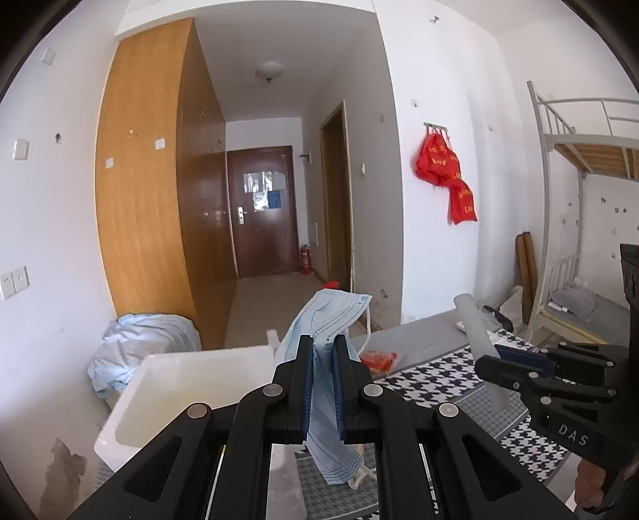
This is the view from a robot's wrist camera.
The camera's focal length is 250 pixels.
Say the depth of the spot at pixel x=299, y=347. 109 mm
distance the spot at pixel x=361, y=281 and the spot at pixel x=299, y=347 2038 mm
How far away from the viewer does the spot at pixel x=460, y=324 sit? 556 mm
